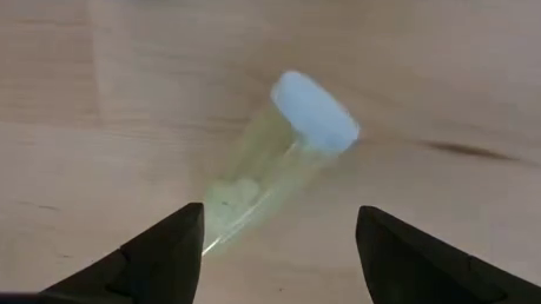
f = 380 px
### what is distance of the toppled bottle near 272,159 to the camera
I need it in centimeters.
12.6 cm.

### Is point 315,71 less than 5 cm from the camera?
No.

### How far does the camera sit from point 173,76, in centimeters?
12.4 cm.

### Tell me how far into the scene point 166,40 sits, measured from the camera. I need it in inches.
4.7 in.

